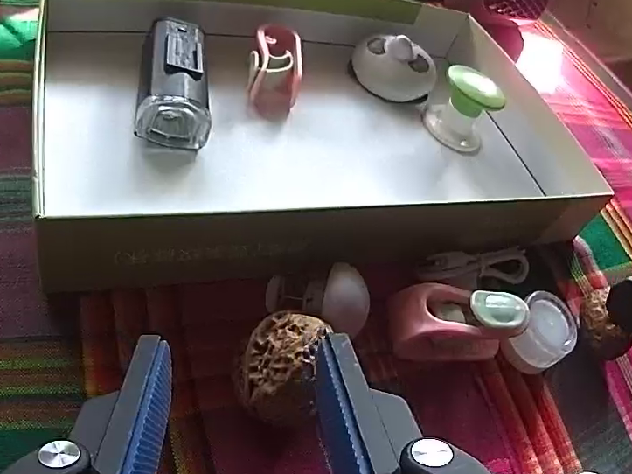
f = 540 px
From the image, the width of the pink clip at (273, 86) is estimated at 23 mm.
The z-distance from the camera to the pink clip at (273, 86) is 233 mm.
